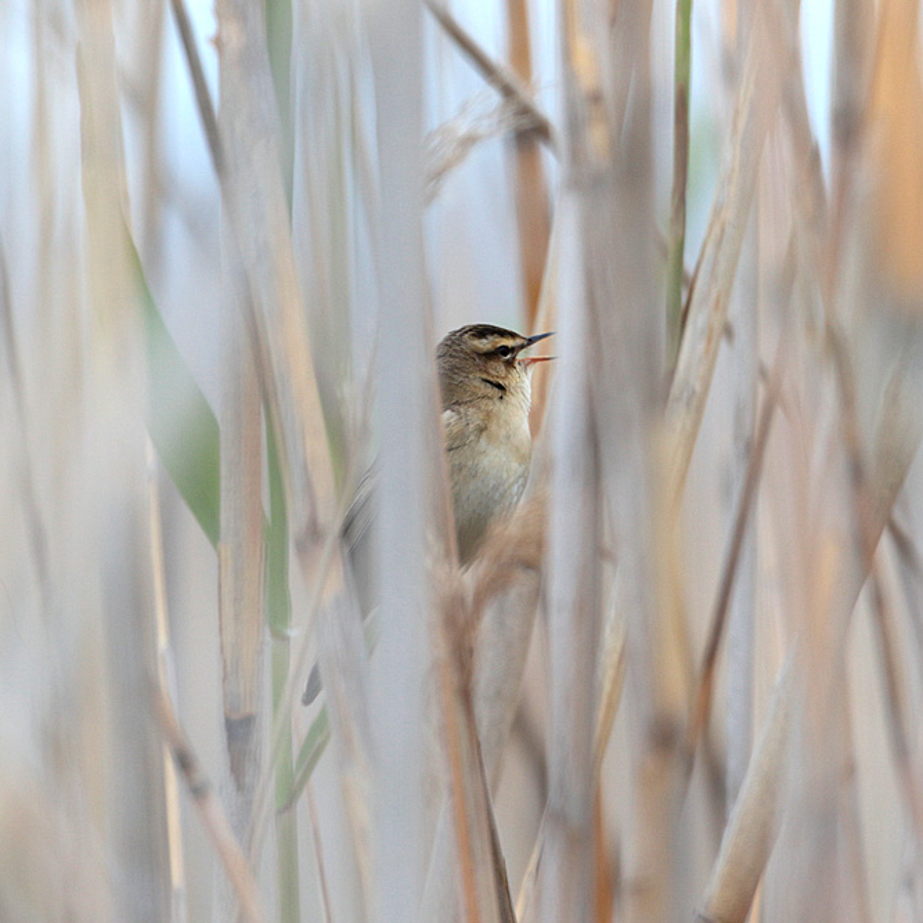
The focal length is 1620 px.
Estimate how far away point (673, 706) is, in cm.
25.3
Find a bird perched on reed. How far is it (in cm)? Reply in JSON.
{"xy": [467, 443], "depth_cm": 43.6}
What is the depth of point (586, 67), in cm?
25.3
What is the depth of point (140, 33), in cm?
28.7
